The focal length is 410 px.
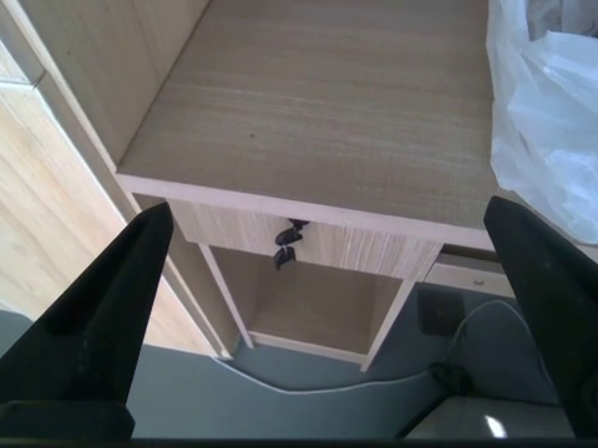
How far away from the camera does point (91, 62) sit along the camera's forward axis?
1.054ft

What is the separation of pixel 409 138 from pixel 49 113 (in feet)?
1.011

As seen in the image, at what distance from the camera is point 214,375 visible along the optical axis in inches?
37.22

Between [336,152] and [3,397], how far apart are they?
34.3cm

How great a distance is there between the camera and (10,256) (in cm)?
57.5

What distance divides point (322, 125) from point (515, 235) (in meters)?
0.310

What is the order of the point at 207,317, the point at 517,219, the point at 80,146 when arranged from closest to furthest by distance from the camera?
the point at 517,219, the point at 80,146, the point at 207,317

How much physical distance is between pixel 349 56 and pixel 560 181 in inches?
10.25

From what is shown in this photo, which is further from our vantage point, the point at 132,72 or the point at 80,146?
the point at 132,72

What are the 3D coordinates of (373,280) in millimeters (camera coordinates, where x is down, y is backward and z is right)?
(130, -926, 167)

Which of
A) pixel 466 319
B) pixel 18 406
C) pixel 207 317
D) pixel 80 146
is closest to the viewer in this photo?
pixel 18 406

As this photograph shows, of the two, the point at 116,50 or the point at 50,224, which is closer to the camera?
the point at 116,50

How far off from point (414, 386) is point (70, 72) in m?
0.896

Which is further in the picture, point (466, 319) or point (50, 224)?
point (466, 319)

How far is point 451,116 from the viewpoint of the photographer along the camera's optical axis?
414mm

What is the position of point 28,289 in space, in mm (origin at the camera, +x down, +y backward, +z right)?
(116, -704, -480)

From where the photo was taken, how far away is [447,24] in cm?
50.0

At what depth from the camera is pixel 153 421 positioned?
2.948 feet

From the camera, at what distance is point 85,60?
31.4 cm

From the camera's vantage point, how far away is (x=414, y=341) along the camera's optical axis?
969 mm

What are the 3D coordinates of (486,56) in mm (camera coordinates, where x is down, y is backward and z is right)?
(-188, -465, 210)

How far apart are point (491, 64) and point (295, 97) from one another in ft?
0.623

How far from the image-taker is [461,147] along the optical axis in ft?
1.283
